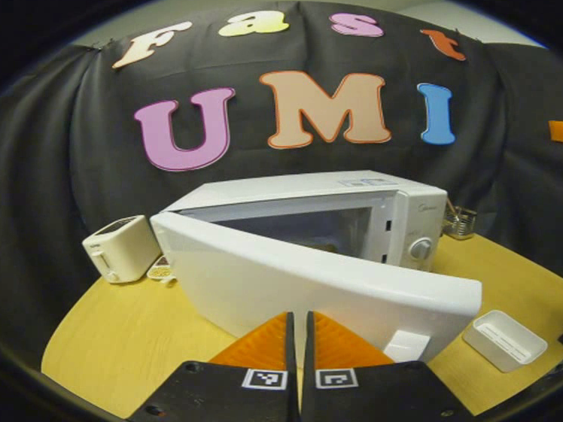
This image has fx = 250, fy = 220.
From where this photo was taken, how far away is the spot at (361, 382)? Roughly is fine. 6 cm.
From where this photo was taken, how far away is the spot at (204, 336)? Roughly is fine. 33 cm.
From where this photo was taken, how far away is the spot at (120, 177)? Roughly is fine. 60 cm.
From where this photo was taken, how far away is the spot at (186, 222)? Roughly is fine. 24 cm.
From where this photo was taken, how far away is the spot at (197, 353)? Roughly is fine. 29 cm.
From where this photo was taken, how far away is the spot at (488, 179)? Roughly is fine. 68 cm.
